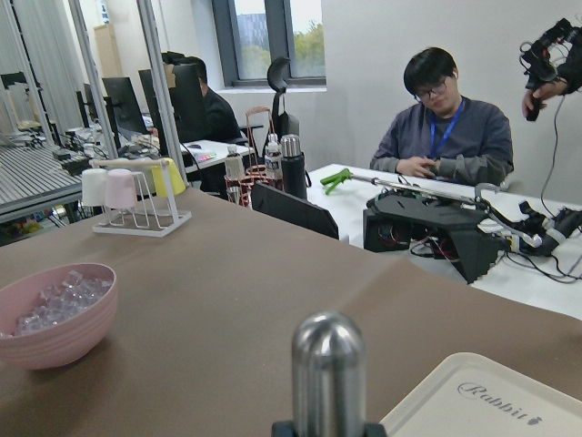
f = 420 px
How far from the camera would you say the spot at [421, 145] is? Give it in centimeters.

177.2 cm

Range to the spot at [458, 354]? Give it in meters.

0.539 m

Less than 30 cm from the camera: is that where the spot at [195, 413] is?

nope

